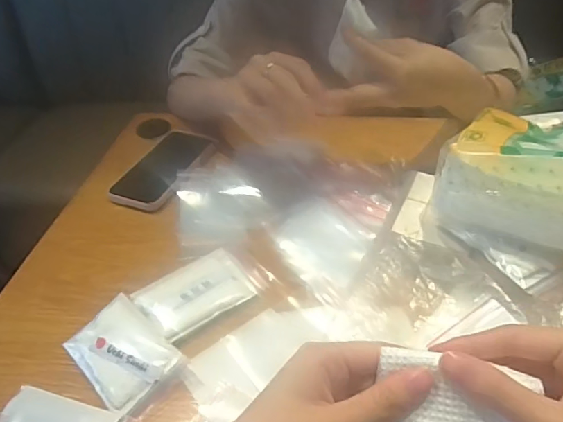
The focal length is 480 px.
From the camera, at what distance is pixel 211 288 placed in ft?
1.439

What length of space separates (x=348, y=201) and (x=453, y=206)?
13.3 centimetres

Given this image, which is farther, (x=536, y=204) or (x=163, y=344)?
(x=163, y=344)

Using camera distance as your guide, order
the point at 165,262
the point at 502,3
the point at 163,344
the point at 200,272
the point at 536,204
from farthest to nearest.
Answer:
the point at 502,3 > the point at 165,262 > the point at 200,272 > the point at 163,344 > the point at 536,204

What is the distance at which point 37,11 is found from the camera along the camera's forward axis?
53.11 inches

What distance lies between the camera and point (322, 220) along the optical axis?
1.632 feet

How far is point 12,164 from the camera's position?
1.340m

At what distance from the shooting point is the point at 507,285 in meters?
0.388

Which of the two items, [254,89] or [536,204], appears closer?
[536,204]

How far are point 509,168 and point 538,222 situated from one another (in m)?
0.050

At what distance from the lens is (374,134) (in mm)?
604

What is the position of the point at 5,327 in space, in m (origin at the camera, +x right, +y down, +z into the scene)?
(-0.250, 0.106, 0.426)

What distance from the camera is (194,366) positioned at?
1.274 ft

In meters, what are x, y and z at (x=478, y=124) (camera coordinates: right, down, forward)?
(0.182, -0.080, 0.445)

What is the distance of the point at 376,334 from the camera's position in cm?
37.9

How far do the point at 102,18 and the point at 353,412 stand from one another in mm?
1485

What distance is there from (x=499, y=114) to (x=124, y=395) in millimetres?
434

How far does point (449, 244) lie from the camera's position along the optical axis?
42.4 cm

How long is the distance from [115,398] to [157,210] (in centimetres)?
23.1

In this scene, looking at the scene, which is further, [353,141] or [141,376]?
[353,141]

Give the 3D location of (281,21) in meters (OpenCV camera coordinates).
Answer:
(-0.001, -0.299, 0.758)

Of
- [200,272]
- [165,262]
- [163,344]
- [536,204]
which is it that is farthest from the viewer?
[165,262]

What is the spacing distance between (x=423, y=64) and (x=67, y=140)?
1308mm
